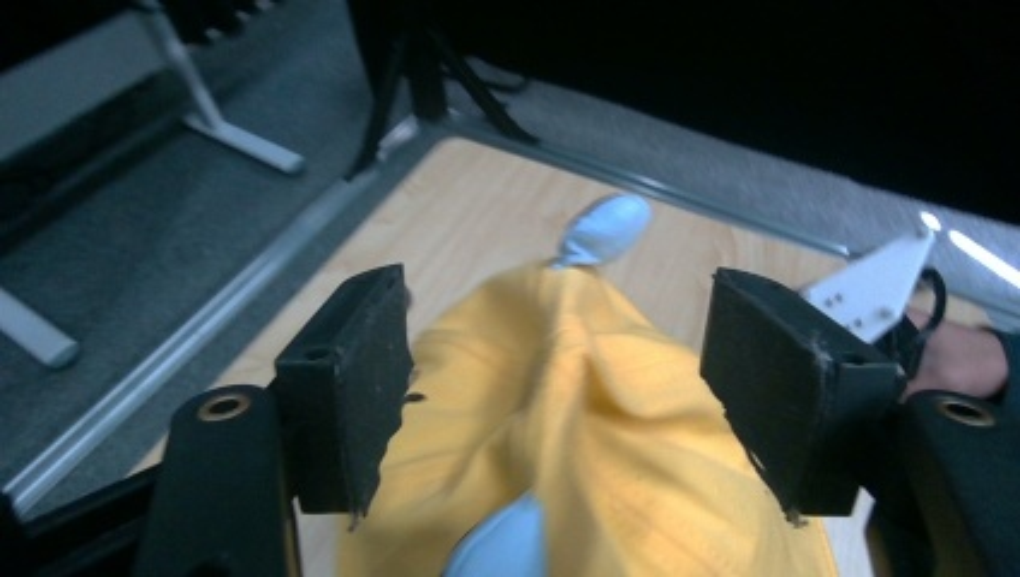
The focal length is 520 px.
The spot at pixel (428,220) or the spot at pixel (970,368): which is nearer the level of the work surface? The spot at pixel (428,220) is lower.
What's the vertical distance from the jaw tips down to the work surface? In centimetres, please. I'd estimate 31.6 centimetres.
